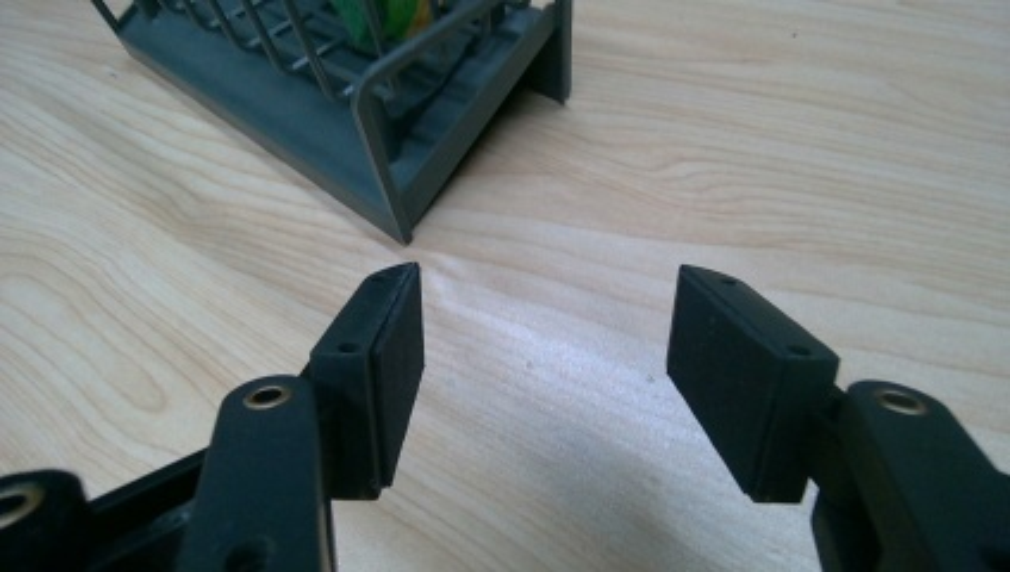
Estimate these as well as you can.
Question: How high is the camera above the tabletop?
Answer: ~13.5cm

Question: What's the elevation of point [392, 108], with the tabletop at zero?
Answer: ~3.2cm

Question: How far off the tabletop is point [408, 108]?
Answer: ~2.9cm

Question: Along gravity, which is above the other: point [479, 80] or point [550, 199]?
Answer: Point [479, 80]

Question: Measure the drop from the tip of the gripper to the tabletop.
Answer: ~3.8cm

